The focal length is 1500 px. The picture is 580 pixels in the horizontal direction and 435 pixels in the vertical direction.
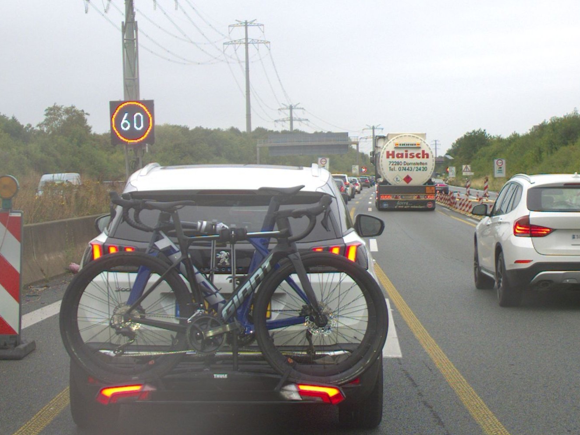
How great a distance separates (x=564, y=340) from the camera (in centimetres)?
1392

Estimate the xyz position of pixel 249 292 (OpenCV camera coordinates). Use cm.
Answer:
(-21, 39, 776)

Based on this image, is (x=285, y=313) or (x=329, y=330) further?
(x=285, y=313)

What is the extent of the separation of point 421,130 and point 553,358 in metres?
52.5

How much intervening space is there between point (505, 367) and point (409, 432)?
3837 millimetres

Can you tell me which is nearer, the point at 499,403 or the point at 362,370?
the point at 362,370

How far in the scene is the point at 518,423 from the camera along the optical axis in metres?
9.30

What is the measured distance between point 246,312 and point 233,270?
67 cm

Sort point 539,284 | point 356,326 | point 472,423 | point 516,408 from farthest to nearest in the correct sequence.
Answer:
1. point 539,284
2. point 516,408
3. point 472,423
4. point 356,326

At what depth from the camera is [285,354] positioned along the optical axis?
8126mm

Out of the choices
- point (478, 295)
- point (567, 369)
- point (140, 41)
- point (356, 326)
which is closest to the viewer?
point (356, 326)

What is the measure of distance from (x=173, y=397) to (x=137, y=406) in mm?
189

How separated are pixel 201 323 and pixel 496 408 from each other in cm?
322

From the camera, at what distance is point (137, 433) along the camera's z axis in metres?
7.41

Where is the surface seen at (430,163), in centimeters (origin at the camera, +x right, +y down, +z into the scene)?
(603, -230, 6444)

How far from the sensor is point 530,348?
1324 centimetres

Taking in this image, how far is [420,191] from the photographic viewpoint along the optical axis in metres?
64.4

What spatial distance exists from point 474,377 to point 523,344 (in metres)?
2.21

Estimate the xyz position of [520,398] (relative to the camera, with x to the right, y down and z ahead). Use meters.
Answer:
(1.58, 1.24, 10.33)

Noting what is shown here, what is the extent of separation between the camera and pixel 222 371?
7.44m

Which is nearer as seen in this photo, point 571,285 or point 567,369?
point 567,369

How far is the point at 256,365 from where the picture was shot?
7987 millimetres

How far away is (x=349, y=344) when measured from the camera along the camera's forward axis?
8134 mm
